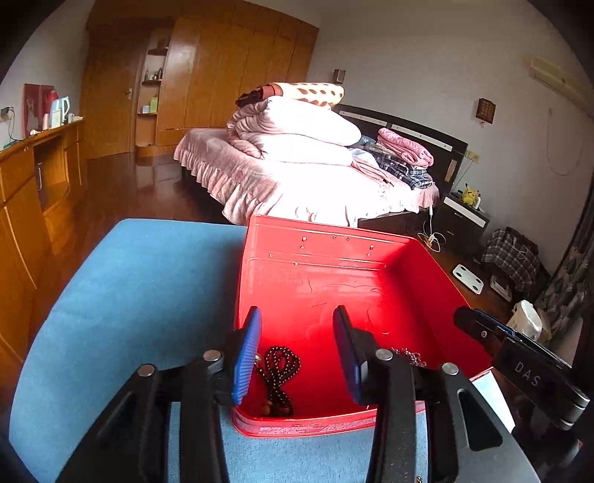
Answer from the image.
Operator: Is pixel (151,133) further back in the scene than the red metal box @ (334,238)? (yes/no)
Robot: Yes
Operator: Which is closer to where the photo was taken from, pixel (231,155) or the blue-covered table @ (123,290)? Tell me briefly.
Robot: The blue-covered table @ (123,290), it seems.
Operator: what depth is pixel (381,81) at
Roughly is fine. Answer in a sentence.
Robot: It's roughly 215 cm from the lens.
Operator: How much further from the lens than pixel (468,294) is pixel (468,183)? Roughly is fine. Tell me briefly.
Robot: Something like 50 cm.
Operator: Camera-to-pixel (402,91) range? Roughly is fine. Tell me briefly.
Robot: Close to 200 cm.
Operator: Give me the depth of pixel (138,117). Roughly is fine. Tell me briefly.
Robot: Looks like 217 cm.
